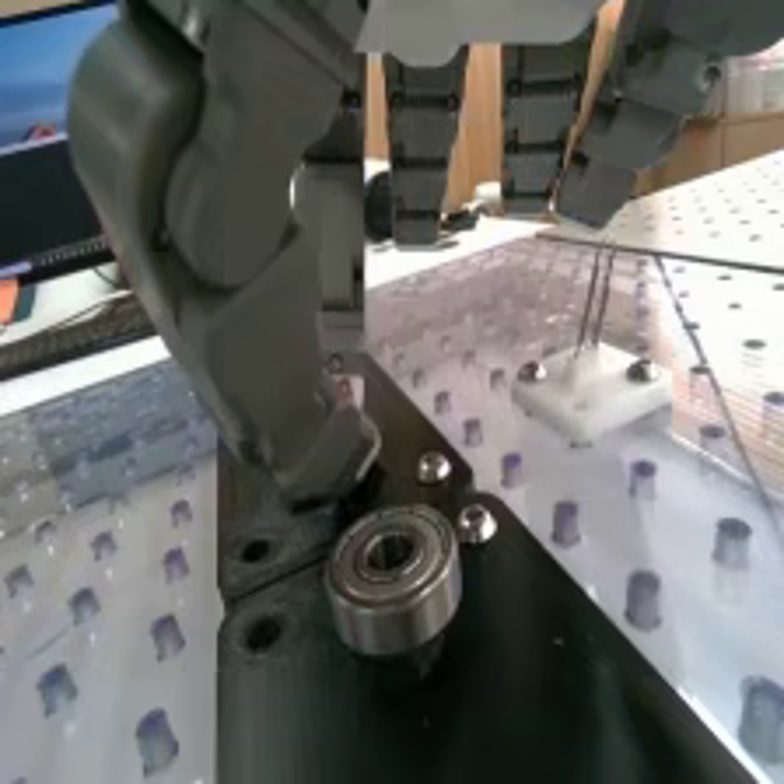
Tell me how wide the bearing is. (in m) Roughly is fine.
0.02 m
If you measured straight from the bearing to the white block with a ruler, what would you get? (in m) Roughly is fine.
0.10 m
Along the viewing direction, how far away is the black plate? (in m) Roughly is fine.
0.08 m
